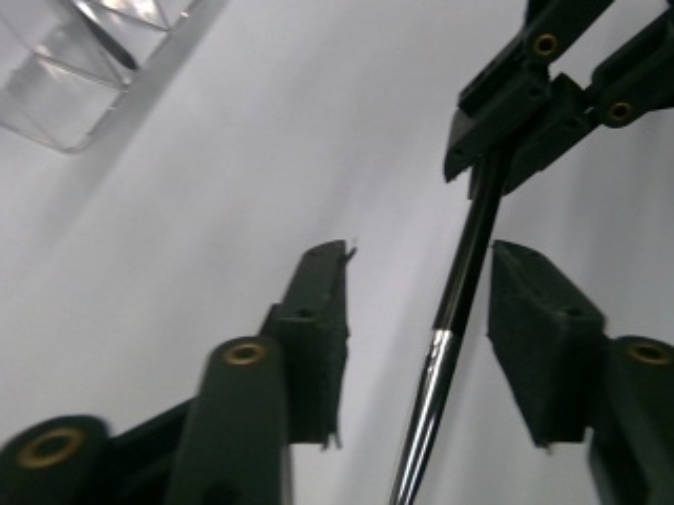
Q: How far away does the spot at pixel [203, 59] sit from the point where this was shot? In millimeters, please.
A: 246mm.
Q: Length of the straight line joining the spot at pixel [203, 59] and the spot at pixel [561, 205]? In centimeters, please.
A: 19.8cm.
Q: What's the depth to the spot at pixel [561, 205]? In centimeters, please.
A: 20.8cm.
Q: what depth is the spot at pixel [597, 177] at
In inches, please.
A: 8.4in.
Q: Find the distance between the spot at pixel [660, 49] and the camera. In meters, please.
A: 0.102m.
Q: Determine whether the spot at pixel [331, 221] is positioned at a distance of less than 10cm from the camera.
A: No.
